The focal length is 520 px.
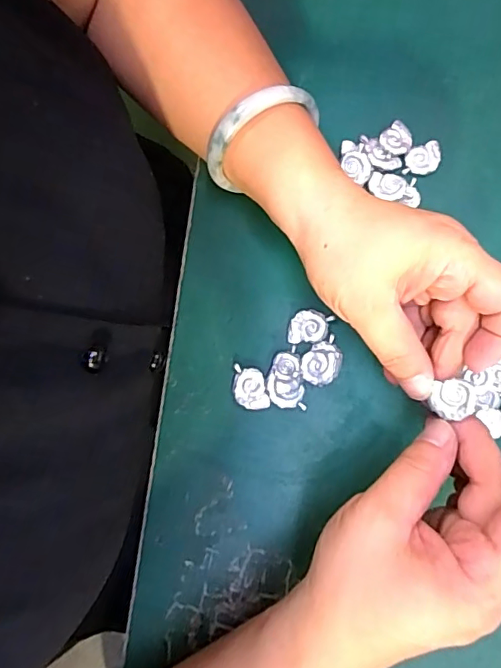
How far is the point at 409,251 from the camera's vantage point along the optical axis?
219 millimetres

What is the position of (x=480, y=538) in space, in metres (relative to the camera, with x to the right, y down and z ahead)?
(0.092, 0.077, 0.210)

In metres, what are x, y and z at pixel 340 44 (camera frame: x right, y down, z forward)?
(0.059, -0.190, 0.305)

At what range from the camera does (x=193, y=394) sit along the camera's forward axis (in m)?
0.305

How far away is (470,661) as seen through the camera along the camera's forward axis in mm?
289

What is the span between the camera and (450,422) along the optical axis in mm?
239

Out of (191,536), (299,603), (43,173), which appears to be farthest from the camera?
(191,536)

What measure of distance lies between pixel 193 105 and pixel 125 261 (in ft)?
0.332

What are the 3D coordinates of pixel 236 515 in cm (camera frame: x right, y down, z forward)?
(-0.5, 9.3, 30.0)

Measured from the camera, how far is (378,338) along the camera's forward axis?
0.761ft

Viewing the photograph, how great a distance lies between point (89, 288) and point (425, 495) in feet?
0.530

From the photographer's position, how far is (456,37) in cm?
29.7

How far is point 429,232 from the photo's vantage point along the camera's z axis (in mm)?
217

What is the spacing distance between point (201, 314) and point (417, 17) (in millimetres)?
237

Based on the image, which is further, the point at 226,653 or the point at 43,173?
the point at 226,653

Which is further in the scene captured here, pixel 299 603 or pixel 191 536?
pixel 191 536

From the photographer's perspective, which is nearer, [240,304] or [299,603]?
[299,603]

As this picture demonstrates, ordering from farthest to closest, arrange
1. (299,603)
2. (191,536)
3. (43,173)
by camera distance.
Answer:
(191,536), (299,603), (43,173)

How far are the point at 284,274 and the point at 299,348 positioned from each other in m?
0.045

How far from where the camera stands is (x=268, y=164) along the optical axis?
24.3cm

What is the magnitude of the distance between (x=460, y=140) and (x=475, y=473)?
193 mm

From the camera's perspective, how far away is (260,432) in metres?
0.300

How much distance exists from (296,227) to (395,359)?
0.077 metres
